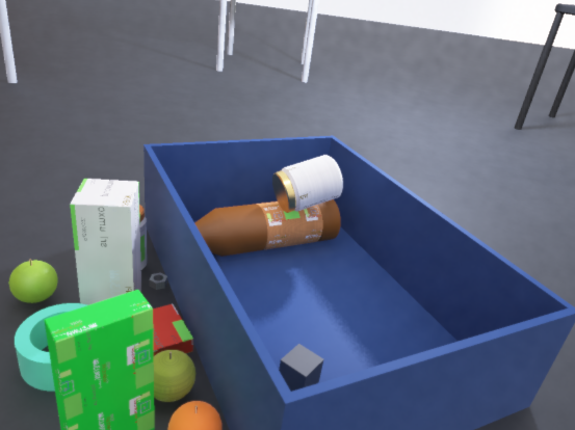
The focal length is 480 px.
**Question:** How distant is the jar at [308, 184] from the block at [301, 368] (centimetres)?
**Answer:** Around 33.6 cm

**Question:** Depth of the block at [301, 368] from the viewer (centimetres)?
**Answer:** Around 61.8 cm

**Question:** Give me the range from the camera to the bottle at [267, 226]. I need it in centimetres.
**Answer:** Around 86.9 cm

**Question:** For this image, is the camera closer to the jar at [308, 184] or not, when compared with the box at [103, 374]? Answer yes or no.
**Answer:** No

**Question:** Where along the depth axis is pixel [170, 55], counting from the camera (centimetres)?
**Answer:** Around 228.9 cm

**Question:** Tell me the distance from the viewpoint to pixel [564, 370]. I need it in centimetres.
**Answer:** Around 74.0 cm

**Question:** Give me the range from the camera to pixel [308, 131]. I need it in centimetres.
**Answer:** Around 157.6 cm

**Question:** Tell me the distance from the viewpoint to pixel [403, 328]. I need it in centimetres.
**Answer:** Around 77.4 cm

